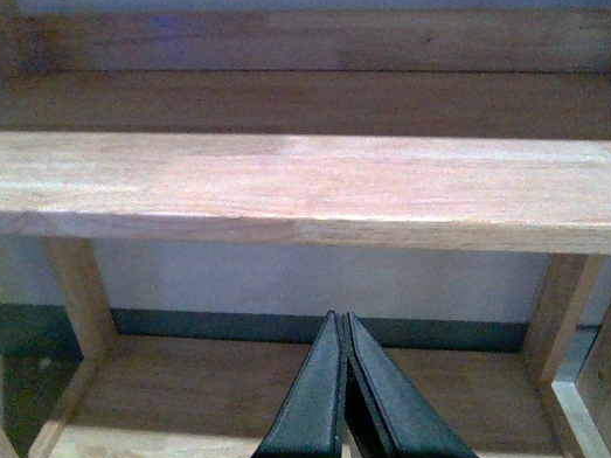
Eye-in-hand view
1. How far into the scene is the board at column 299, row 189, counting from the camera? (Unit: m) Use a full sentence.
From the viewpoint of this photo, the board at column 299, row 189 is 0.256 m away.
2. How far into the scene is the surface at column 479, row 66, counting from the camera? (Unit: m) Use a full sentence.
From the viewpoint of this photo, the surface at column 479, row 66 is 0.461 m away.
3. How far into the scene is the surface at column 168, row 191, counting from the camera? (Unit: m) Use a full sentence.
From the viewpoint of this photo, the surface at column 168, row 191 is 0.257 m away.
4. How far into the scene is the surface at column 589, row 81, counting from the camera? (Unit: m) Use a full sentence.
From the viewpoint of this photo, the surface at column 589, row 81 is 0.433 m away.
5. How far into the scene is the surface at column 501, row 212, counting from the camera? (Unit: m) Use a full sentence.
From the viewpoint of this photo, the surface at column 501, row 212 is 0.234 m away.
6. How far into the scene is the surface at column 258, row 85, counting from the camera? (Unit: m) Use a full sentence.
From the viewpoint of this photo, the surface at column 258, row 85 is 0.430 m away.
